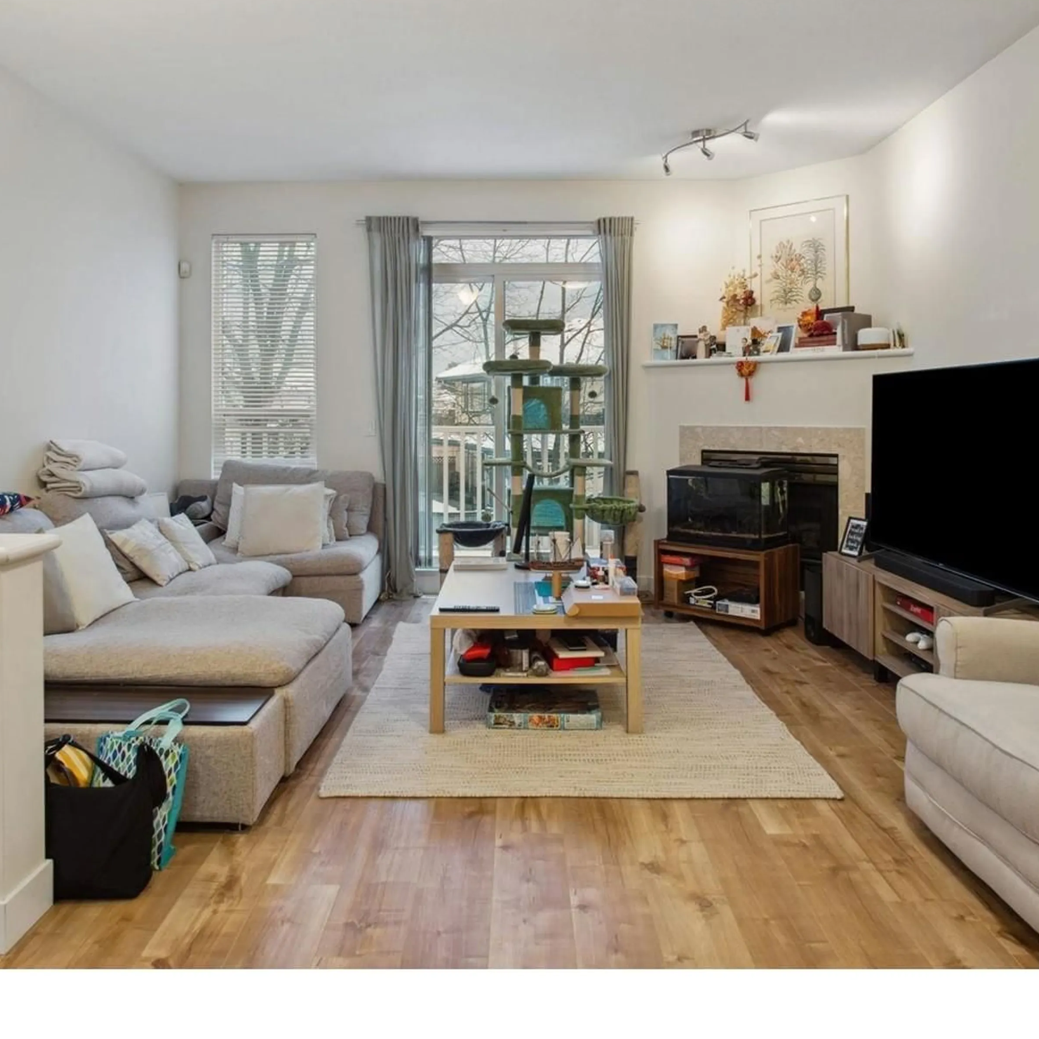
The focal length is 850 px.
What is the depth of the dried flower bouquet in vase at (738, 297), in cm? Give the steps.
Endpoints: (738, 271), (738, 326)
Physical size ≈ 34.8 cm
Size in pixels = 326 − 271 = 55 px
Distance from the camera = focal length × physical size ÷ size in pixels = 850 × 34.8 ÷ 55 = 537.8 cm
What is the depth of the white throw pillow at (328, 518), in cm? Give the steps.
Endpoints: (324, 482), (324, 546)
Physical size ≈ 37.3 cm
Size in pixels = 546 − 482 = 64 px
Distance from the camera = focal length × physical size ÷ size in pixels = 850 × 37.3 ÷ 64 = 495.4 cm
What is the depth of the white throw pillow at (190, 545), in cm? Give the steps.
Endpoints: (166, 516), (208, 566)
Physical size ≈ 33.5 cm
Size in pixels = √((208 − 166)² + (566 − 516)²) = 65 px
Distance from the camera = focal length × physical size ÷ size in pixels = 850 × 33.5 ÷ 65 = 438.1 cm
